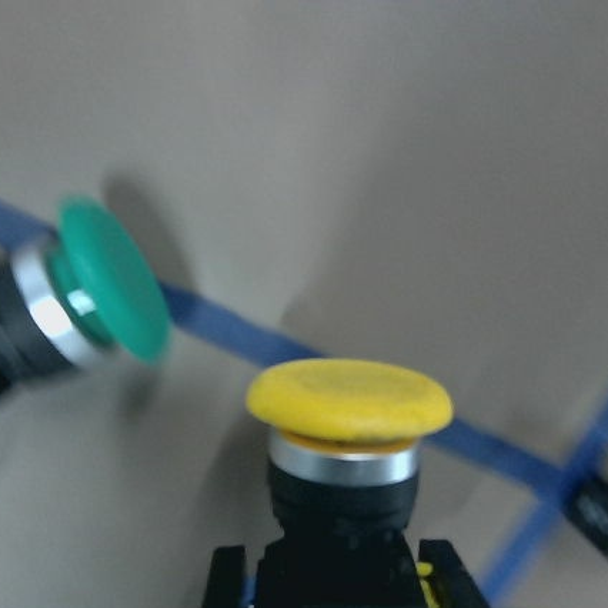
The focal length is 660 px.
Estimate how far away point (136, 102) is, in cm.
16.8
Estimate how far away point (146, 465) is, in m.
0.185
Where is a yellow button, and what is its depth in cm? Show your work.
Pixel: (337, 400)
Opposite edges: (247, 396), (451, 407)
Size in pixels = sqrt((451 - 247)^2 + (407 - 396)^2) = 204 px
Actual size: about 4.4 cm
Depth = focal length * actual size / size in pixels = 660 * 4.4 / 204 = 14.2 cm
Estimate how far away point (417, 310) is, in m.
0.183
